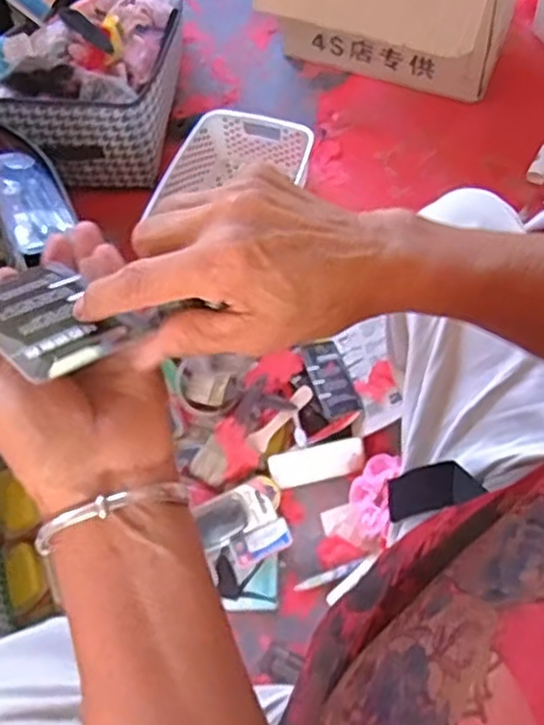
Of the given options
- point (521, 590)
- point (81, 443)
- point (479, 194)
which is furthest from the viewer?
point (479, 194)

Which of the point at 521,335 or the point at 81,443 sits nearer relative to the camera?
the point at 81,443

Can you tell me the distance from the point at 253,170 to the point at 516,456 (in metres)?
0.30

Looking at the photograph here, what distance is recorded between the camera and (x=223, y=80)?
1237 millimetres

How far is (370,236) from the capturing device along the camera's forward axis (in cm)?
30.4

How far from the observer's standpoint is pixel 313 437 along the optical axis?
93.3 cm

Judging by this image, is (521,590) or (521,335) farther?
(521,335)

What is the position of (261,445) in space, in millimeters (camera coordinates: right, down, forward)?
(-10, 95, 925)

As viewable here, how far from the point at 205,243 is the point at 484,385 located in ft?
0.99

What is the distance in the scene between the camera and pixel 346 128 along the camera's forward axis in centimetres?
115.2

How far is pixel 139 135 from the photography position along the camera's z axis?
1037 mm

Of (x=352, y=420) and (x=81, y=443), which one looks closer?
(x=81, y=443)

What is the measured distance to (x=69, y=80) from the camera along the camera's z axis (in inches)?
42.01

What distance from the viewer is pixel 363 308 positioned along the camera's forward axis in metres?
0.30

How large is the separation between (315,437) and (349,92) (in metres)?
0.62

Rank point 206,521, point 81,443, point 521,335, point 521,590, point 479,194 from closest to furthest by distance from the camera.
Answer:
point 521,590, point 81,443, point 521,335, point 479,194, point 206,521

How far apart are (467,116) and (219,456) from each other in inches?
28.38

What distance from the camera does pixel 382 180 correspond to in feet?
3.73

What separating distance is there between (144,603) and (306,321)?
0.405 ft

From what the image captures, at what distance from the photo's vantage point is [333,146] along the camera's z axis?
113.7cm

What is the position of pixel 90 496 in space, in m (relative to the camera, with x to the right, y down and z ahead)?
(-0.070, 0.049, 0.297)

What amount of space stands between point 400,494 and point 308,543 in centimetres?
39.5

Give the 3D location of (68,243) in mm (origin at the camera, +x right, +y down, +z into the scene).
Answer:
(-108, -67, 378)
